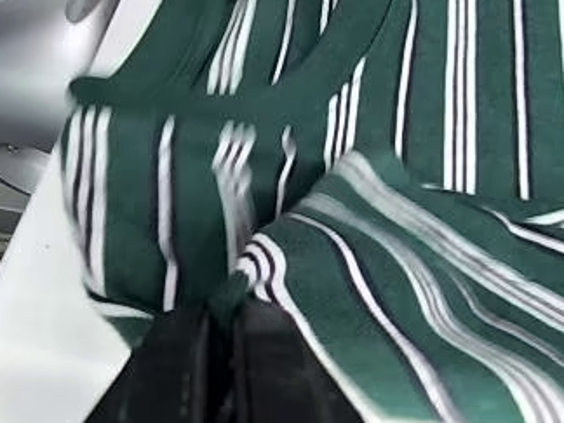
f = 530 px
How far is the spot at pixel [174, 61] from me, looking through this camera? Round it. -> 17 cm
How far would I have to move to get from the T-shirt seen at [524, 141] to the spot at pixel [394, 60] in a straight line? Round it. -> 5 cm
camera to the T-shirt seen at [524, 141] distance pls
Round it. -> 17 cm
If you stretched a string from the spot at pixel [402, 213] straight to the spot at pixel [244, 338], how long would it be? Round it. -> 8 cm
